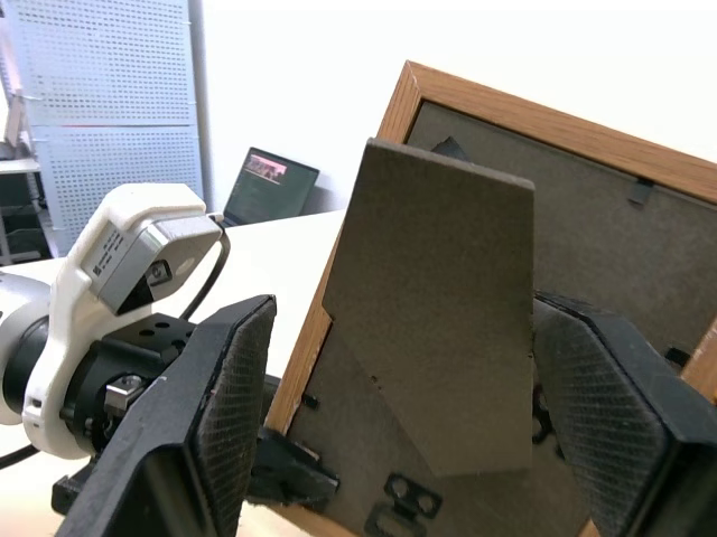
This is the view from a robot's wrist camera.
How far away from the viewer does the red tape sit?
not in this picture
